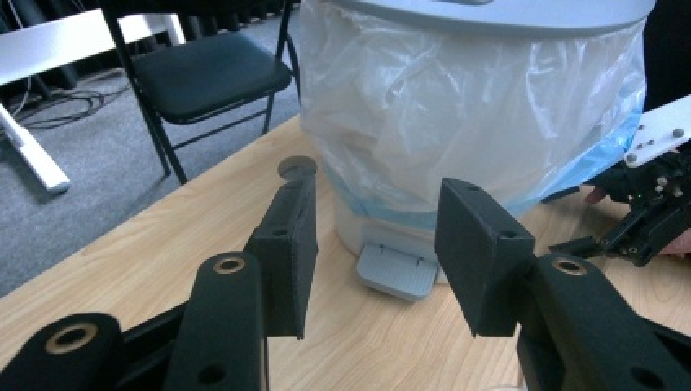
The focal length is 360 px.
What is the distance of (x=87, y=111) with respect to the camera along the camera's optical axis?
5.103ft

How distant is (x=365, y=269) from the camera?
0.312 meters

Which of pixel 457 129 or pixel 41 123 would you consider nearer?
pixel 457 129

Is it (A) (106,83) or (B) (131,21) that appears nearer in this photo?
(B) (131,21)

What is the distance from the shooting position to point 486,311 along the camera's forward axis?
81 millimetres

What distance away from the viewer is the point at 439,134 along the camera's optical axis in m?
0.184

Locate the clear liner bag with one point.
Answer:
(455, 114)

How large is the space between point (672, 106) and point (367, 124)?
10.65 inches

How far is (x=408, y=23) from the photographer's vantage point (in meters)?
0.163

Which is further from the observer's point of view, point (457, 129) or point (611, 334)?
point (457, 129)

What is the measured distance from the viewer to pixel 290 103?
1571 millimetres

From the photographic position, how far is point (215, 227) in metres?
0.382

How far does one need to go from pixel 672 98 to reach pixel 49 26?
2053 millimetres

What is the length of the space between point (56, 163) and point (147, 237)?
132.0 centimetres

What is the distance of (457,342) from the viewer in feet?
0.981

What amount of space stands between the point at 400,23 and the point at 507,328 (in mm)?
140

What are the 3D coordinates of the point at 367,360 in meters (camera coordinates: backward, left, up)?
(-0.288, -0.018, -0.134)

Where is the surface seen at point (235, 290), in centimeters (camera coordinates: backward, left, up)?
(-6.4, 2.0, -1.7)
